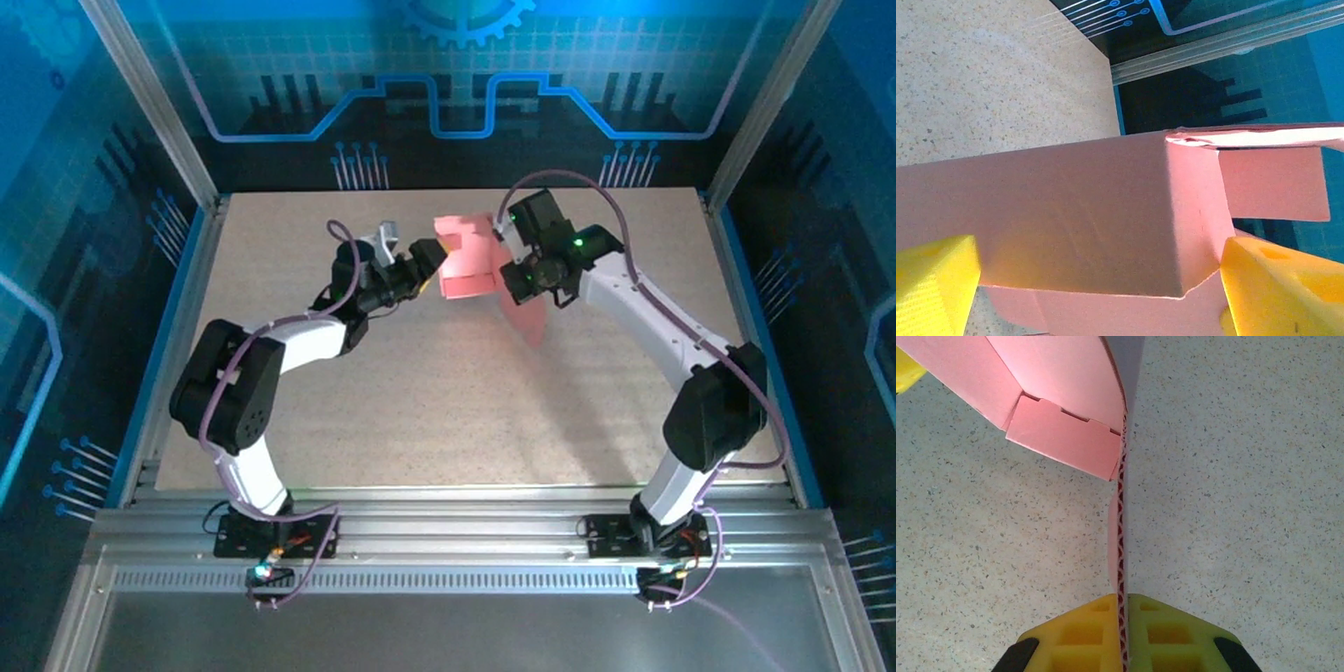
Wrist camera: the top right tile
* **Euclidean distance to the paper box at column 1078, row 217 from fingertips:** 0.015m
